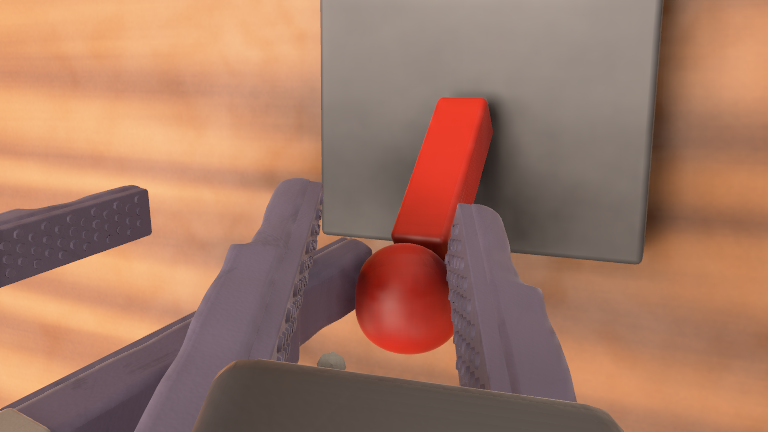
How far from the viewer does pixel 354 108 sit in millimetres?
230

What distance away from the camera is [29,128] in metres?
0.33

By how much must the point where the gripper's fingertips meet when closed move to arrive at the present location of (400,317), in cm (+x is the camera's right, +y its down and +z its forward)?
(0.3, 2.3, -0.7)

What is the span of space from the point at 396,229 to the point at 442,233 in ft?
0.04

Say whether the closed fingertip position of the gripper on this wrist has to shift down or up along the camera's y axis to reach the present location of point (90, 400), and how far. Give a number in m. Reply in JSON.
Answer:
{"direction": "down", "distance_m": 0.029}

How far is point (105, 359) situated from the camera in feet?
0.41

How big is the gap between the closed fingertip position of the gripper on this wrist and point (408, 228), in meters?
0.01

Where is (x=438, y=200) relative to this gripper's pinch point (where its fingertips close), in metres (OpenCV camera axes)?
(0.014, -0.006, 0.012)

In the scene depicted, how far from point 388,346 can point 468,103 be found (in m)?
0.08

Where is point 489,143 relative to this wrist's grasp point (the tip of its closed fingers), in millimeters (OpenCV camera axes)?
(33, -24, 39)

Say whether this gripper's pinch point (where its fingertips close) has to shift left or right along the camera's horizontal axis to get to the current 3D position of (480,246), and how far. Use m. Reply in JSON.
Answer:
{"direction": "right", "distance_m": 0.021}

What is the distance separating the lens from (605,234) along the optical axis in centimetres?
20.4

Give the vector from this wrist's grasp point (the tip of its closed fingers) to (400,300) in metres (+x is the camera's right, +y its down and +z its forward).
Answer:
(0.003, 0.019, -0.007)

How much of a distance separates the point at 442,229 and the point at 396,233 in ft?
0.04

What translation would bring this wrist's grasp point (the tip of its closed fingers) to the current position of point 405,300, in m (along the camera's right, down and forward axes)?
(0.005, 0.019, -0.007)

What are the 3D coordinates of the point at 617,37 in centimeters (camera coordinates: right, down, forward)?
(6.8, -5.2, 19.4)

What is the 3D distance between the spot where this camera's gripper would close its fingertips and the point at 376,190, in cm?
6.4

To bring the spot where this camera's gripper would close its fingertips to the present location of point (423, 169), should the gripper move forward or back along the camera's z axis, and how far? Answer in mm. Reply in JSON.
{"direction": "forward", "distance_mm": 21}

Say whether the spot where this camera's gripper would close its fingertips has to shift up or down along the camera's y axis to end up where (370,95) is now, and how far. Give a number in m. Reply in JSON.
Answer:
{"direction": "up", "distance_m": 0.043}

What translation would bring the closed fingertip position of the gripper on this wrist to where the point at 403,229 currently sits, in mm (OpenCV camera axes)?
(5, 2, 9)
